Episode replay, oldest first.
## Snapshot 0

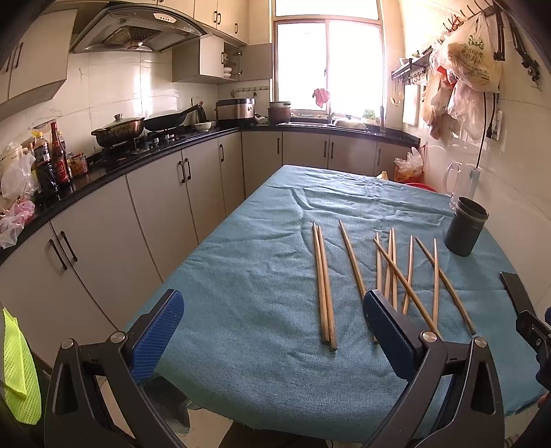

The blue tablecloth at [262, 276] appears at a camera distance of 0.280 m.
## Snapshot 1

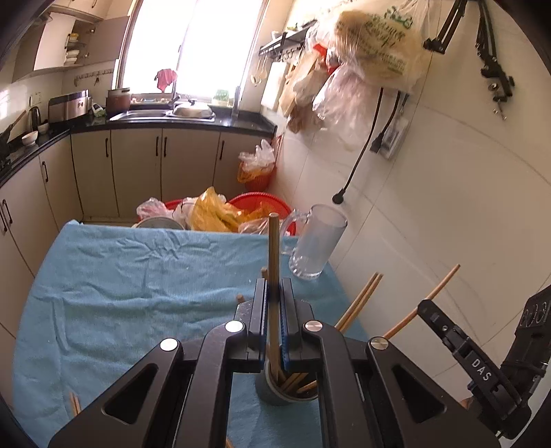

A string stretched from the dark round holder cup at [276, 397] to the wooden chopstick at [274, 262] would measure 0.202 m.
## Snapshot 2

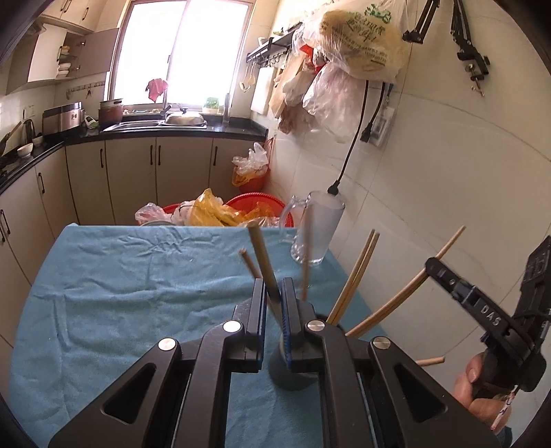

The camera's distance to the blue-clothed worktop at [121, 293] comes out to 0.285 m.
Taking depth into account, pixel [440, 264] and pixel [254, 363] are 0.197 m apart.
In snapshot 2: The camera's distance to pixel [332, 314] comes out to 0.235 m.
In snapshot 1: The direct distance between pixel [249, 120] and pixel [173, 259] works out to 1.334 m.
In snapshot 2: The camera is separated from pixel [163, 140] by 1.095 m.
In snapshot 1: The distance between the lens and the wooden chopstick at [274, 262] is 0.114 m.
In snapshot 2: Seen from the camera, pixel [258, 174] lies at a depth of 1.193 m.
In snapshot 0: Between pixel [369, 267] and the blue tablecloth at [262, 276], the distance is 0.164 m.
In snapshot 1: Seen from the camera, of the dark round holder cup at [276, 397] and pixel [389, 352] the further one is the dark round holder cup at [276, 397].
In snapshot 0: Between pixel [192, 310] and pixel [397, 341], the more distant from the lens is pixel [192, 310].
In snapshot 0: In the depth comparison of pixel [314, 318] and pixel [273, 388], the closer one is pixel [273, 388].
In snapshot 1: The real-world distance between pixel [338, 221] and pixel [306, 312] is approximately 0.352 m.
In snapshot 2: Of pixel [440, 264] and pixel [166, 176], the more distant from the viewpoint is pixel [166, 176].
